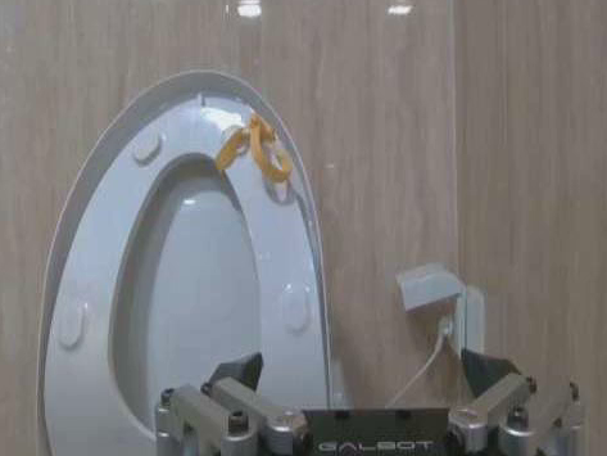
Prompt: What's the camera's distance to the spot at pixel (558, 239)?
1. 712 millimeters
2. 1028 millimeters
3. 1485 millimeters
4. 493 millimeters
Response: 4. 493 millimeters

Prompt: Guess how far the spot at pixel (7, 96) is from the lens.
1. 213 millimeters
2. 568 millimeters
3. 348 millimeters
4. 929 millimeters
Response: 4. 929 millimeters

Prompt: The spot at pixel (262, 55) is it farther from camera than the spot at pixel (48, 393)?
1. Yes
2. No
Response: 1. Yes

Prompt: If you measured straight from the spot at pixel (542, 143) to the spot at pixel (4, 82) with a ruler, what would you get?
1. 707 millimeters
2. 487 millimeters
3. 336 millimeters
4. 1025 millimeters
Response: 4. 1025 millimeters

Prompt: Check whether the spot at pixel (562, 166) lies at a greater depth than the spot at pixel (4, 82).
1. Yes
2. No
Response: 2. No

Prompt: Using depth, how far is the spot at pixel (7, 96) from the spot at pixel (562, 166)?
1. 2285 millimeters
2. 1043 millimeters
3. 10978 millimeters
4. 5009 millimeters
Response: 2. 1043 millimeters

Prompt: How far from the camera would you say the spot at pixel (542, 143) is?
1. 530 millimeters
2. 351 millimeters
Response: 1. 530 millimeters

